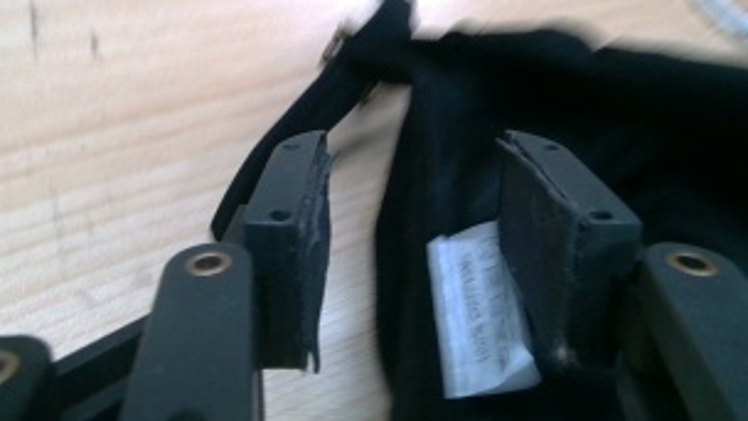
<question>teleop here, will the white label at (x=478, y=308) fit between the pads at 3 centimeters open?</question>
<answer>Yes.</answer>
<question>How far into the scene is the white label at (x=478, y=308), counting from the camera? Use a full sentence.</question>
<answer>The white label at (x=478, y=308) lies at roughly 9.4 centimeters from the camera.</answer>
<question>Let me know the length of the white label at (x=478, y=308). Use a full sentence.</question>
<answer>At full length, the white label at (x=478, y=308) measures close to 3.0 centimeters.</answer>
